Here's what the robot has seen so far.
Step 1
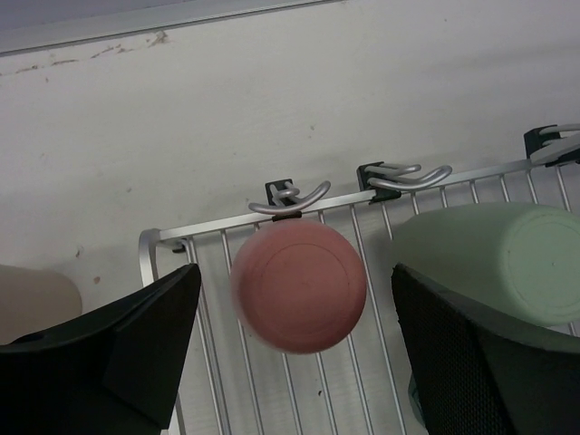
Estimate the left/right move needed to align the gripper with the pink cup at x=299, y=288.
right 2 millimetres
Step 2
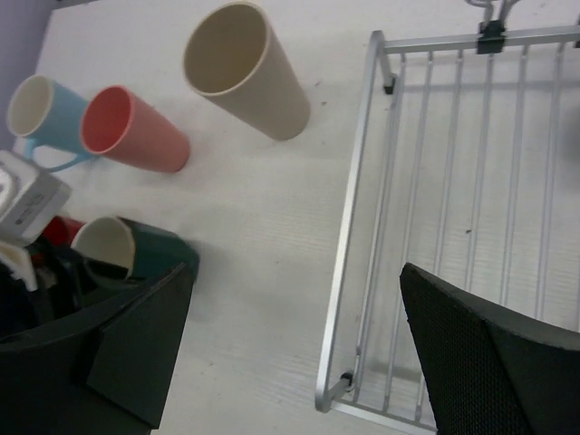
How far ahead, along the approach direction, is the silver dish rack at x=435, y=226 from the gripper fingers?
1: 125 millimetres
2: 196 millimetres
1
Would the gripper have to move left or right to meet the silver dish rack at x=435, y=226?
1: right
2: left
1
